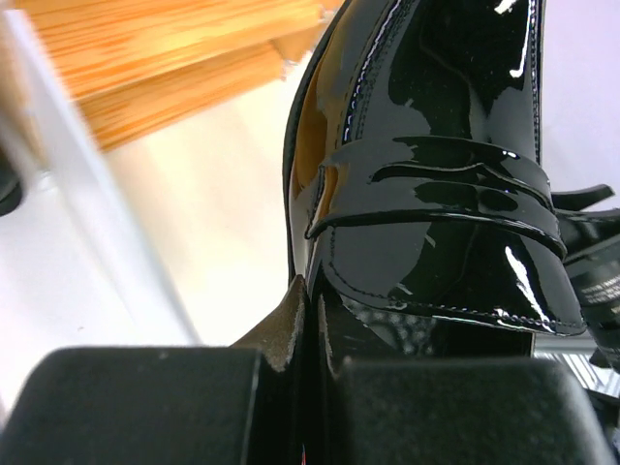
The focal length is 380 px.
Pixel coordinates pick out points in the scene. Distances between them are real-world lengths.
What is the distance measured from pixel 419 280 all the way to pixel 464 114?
0.069m

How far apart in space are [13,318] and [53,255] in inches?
3.11

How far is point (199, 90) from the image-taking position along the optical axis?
0.577 meters

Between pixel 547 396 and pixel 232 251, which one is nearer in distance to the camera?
pixel 547 396

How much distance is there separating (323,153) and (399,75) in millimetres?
40

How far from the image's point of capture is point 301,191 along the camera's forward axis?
0.153 metres

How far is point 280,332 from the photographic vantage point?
88mm

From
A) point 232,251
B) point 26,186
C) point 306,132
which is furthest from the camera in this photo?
point 232,251

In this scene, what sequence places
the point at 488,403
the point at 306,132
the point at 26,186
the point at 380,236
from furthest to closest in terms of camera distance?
the point at 26,186
the point at 306,132
the point at 380,236
the point at 488,403

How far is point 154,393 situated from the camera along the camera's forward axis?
1.27 inches

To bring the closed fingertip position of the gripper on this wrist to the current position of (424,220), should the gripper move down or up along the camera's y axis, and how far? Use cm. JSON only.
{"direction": "up", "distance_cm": 2.3}

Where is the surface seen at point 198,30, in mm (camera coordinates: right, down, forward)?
(-137, -238, 439)

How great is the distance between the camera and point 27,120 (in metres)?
0.345

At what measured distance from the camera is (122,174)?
0.509 metres

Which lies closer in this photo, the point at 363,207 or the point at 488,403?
the point at 488,403

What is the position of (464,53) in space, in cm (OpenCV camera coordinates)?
(5.7, -6.9, 14.4)

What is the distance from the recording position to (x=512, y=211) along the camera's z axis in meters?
0.118

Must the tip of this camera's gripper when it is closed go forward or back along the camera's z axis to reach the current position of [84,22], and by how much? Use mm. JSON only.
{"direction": "forward", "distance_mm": 229}

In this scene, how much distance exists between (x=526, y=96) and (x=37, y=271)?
1.673 ft

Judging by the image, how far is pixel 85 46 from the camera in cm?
37.4

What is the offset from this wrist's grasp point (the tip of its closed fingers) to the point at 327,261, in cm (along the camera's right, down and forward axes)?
(0.5, -1.0, -3.4)

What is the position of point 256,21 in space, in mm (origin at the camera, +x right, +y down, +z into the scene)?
(-76, -272, 482)

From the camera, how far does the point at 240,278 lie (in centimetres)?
55.5

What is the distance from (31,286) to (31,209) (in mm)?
92

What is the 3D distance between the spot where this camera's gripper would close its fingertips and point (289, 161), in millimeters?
57

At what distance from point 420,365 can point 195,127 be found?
59.9 centimetres

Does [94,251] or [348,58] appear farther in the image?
[94,251]
